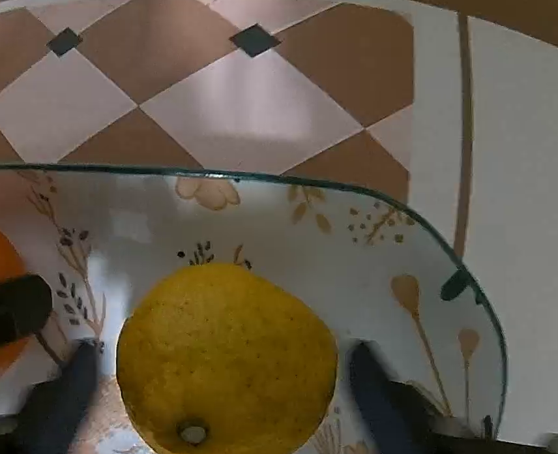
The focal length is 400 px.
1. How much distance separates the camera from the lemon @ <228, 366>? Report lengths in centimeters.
7.7
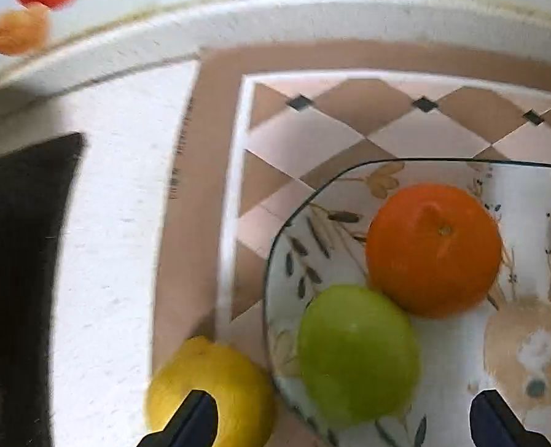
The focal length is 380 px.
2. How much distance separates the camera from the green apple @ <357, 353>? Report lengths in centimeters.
13.5
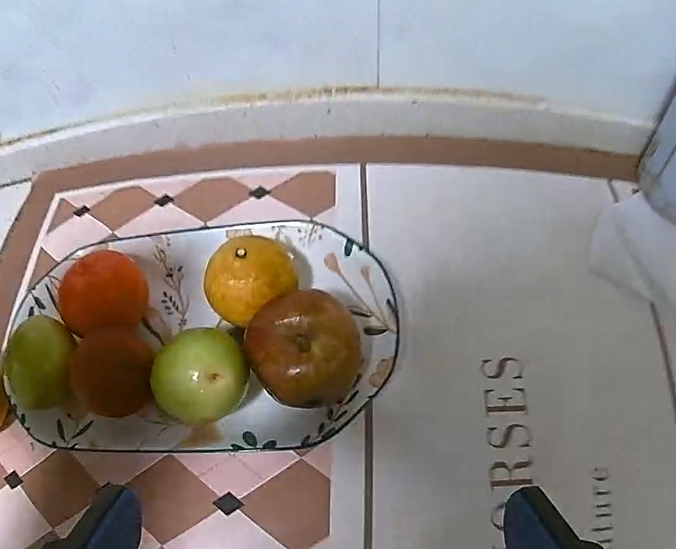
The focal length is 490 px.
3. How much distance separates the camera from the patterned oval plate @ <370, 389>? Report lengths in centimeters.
26.8
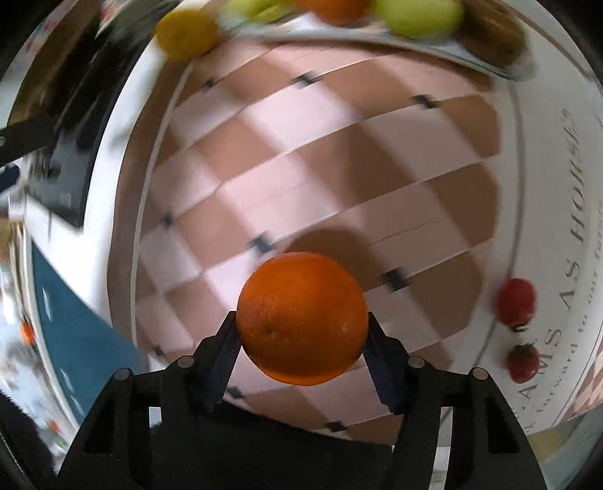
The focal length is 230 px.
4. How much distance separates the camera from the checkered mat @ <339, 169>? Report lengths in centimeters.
14.3
